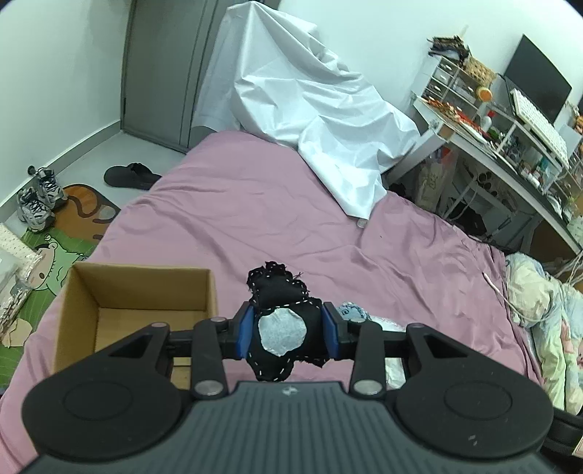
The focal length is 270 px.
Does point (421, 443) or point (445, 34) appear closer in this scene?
point (421, 443)

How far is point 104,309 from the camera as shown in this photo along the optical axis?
0.895 ft

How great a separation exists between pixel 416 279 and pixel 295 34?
0.74m

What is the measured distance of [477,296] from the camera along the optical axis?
19.99 inches

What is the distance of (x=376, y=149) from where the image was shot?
705 millimetres

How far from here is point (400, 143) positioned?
687 millimetres

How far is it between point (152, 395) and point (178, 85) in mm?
1392

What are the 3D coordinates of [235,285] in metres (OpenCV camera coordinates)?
(-0.071, 0.057, 0.358)

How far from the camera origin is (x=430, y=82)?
704 mm

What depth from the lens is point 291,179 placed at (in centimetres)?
55.8

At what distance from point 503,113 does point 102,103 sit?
5.975 ft

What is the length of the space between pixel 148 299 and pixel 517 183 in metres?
0.89

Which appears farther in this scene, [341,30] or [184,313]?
[341,30]

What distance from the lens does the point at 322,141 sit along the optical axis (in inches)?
26.49

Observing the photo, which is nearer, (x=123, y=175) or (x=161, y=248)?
(x=161, y=248)

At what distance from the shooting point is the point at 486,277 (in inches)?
22.11

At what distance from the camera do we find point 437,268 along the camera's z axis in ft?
1.65

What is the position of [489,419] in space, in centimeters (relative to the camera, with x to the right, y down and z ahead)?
(4.5, 4.0, 3.8)

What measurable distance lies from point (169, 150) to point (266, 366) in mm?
1456

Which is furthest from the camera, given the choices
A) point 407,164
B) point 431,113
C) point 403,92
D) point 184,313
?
point 403,92

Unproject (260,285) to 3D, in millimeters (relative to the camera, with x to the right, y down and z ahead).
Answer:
(-15, 23, 145)

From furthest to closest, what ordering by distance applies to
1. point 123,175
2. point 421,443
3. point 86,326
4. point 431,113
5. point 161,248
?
1. point 123,175
2. point 431,113
3. point 161,248
4. point 86,326
5. point 421,443

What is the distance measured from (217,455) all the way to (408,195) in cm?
118.9
